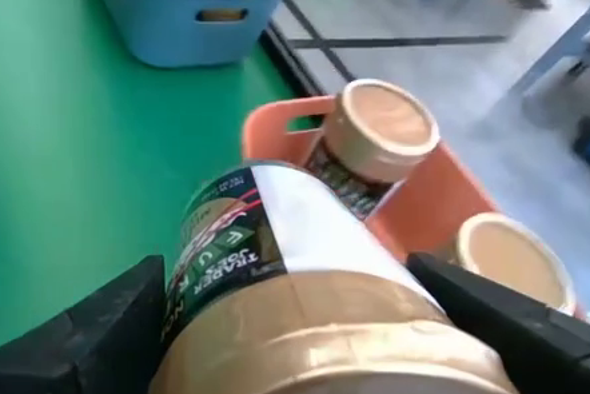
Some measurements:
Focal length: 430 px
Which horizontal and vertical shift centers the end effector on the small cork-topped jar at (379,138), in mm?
right 62, then up 9

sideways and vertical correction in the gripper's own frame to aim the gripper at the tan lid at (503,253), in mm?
right 112, then down 36

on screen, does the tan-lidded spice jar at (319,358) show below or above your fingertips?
below

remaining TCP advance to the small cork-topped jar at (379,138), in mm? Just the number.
132

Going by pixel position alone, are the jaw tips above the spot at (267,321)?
yes

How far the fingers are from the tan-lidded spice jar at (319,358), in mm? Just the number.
54

